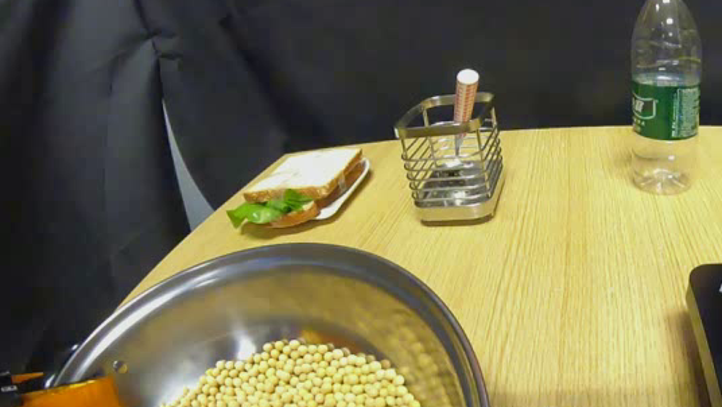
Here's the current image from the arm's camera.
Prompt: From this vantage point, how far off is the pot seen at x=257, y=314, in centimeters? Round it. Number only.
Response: 26

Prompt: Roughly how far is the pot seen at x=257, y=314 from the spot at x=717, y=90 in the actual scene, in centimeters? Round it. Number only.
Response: 62

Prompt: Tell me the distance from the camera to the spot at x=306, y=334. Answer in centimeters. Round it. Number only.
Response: 25

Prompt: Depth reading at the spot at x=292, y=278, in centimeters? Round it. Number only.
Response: 24

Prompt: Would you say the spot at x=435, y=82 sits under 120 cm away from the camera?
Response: Yep

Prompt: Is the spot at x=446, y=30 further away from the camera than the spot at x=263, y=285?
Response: Yep

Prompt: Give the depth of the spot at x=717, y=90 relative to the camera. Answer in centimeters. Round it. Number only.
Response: 42

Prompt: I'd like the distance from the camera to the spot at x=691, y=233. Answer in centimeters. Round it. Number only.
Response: 25

